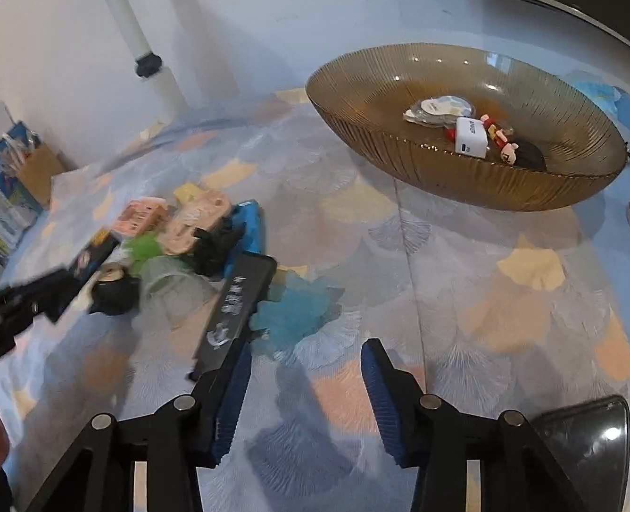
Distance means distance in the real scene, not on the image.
The Euclidean distance from the spot at pixel (413, 138) to the spot at pixel (350, 66) measures 4 inches.
The spot at pixel (325, 286) and the spot at pixel (399, 191) differ in depth, and the closer of them is the spot at pixel (325, 286).
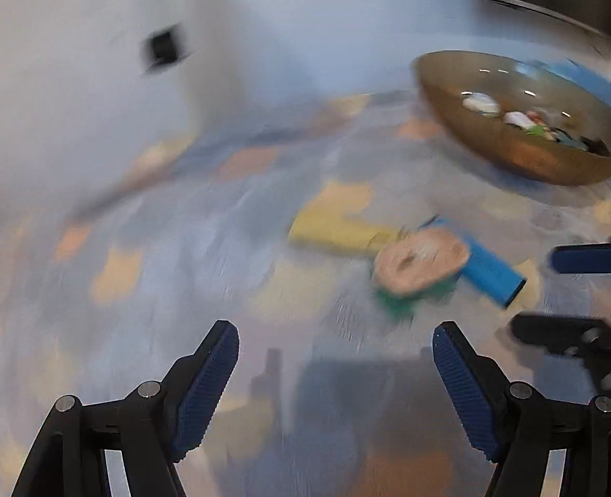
The Euclidean distance from the spot at pixel (355, 193) to the spot at pixel (364, 173) measures 1 inch.
The spot at pixel (479, 438) and the spot at pixel (341, 249) differ in depth, and the closer of them is the spot at pixel (479, 438).
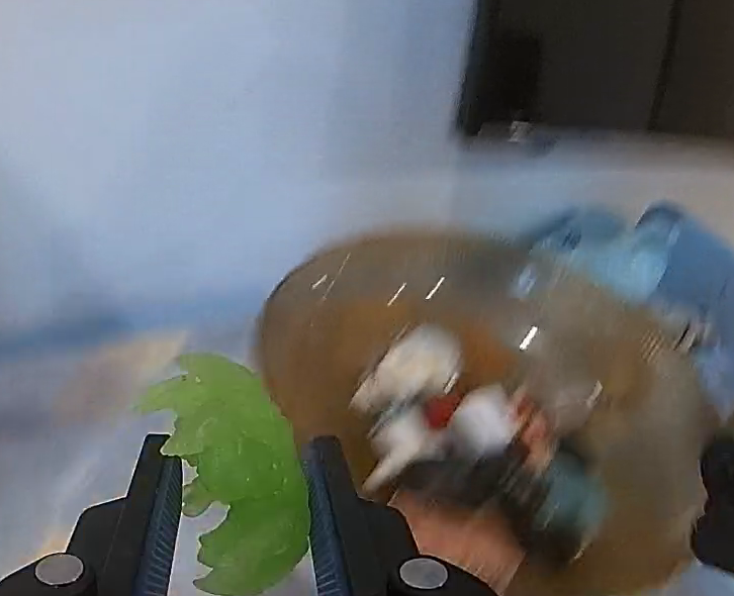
The Euclidean distance from the spot at pixel (698, 353) to the spot at pixel (34, 202) measures 21 inches.
The spot at pixel (44, 80) and the spot at pixel (355, 144) differ in depth, and the closer of them is the spot at pixel (44, 80).
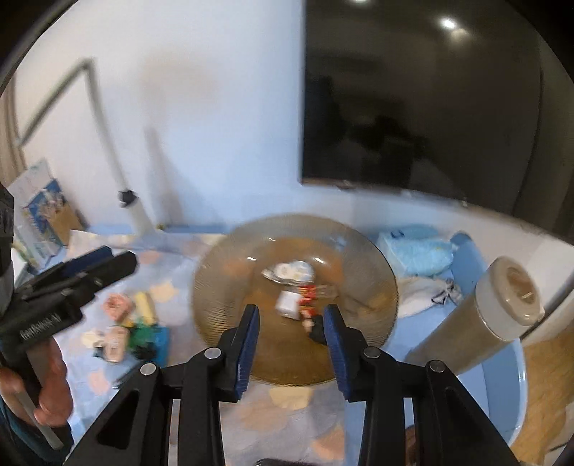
The Euclidean distance from the spot at pixel (331, 153) to the spot at pixel (226, 340) measures 9 inches.
The spot at pixel (331, 153) and the spot at pixel (166, 138) differ in depth, and the closer of them is the spot at pixel (331, 153).
